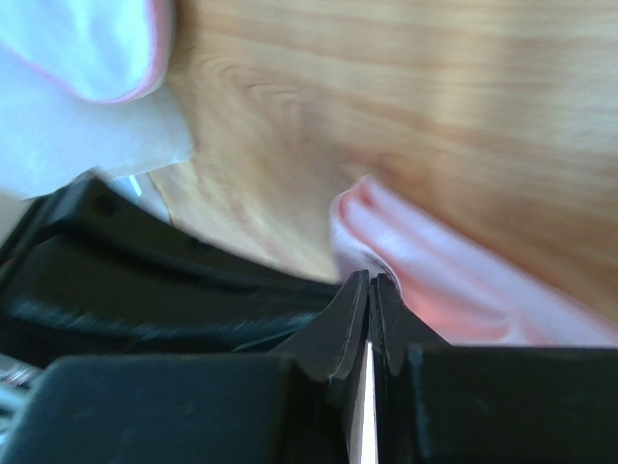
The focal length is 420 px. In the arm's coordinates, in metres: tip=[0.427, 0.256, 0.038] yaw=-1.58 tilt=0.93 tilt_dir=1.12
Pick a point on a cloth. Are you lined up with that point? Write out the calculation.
Cloth: at (485, 305)
Spot straight below the gripper: (411, 256)
Offset right in the picture ≈ 0.038 m
Offset up in the picture ≈ 0.003 m
Picture right, in the arm's axes = (cos(yaw), sin(yaw)) = (cos(-1.58), sin(-1.58)) = (-0.009, -1.000)
Picture up, in the arm's axes = (-sin(yaw), cos(yaw)) = (1.000, -0.009)
Move = offset right × picture right + offset up × picture up = 0.038 × (-0.009, -1.000) + 0.003 × (1.000, -0.009) = (0.003, -0.038) m
Target = tip + move = (0.427, 0.256) + (0.003, -0.038) = (0.430, 0.218) m
Distance to move = √(0.003² + (-0.038)²) = 0.038 m
Lined up (within 0.02 m)? 0.038 ≥ 0.02, so no
